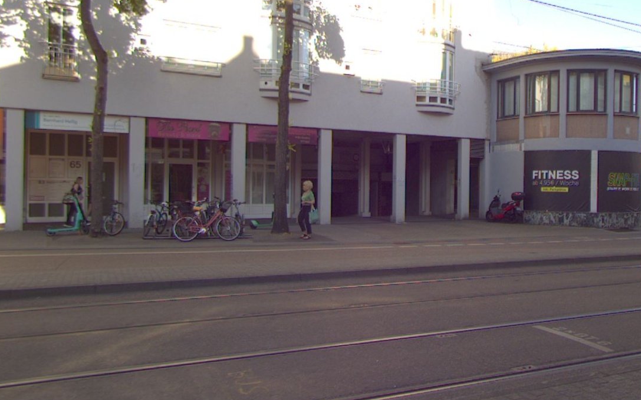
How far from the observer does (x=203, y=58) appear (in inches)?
797

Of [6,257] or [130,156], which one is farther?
[130,156]

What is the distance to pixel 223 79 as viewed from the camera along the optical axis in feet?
66.7

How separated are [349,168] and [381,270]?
20979mm

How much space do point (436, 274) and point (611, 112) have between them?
15.9m

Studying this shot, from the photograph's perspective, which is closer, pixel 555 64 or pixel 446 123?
pixel 555 64

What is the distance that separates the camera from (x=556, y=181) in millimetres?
22132

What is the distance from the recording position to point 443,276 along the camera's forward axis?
31.3 ft

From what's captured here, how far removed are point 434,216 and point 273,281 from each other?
15.6m

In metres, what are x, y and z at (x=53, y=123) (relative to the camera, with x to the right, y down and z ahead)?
(-7.95, -2.24, 18.50)

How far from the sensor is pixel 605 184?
71.1 feet

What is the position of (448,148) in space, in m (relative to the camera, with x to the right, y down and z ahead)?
(6.26, -2.41, 27.68)

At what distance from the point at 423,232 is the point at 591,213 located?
8.15 metres

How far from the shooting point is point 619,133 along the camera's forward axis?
2177 cm

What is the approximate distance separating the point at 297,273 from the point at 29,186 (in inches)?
585

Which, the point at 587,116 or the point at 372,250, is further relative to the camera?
the point at 587,116

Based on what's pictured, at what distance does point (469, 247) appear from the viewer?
13.0 m

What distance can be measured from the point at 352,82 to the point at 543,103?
7.86 m

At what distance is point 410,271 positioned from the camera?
995 centimetres

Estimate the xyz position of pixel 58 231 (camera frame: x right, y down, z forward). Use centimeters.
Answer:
(-710, 82, 1689)

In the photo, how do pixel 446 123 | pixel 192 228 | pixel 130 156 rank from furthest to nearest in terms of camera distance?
pixel 446 123 → pixel 130 156 → pixel 192 228

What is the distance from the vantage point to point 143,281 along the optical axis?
8.79 meters

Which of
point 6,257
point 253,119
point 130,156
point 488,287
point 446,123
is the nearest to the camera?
point 488,287
